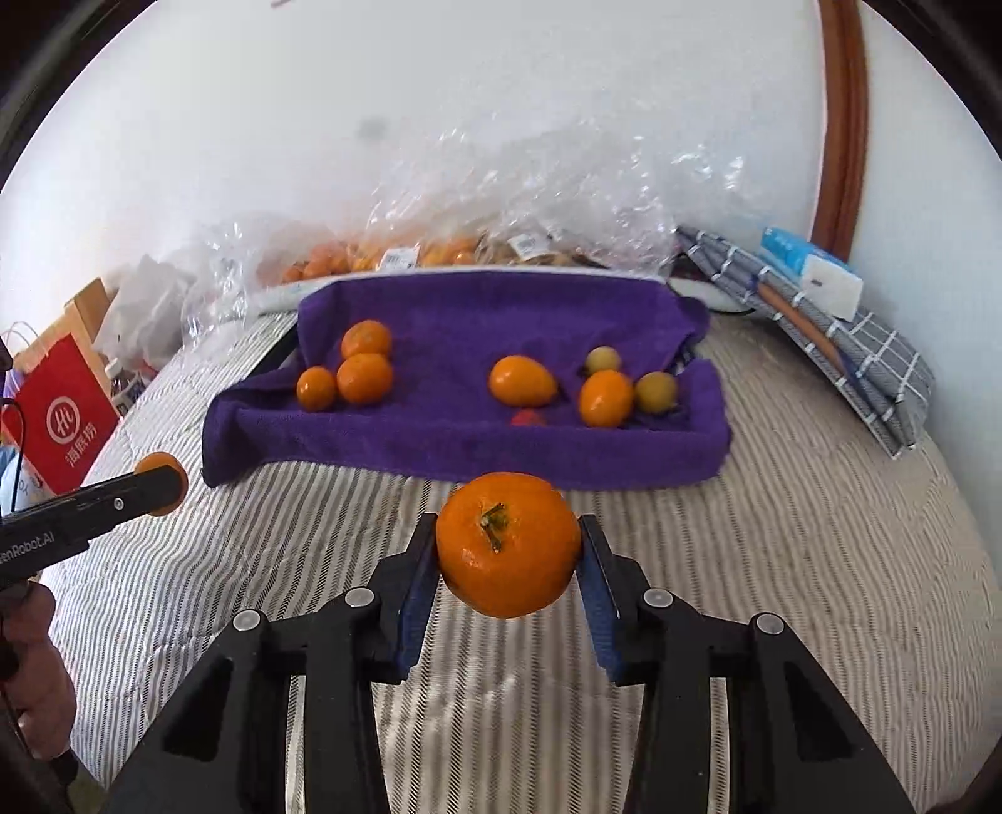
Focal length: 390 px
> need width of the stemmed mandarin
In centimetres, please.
3.8 centimetres.
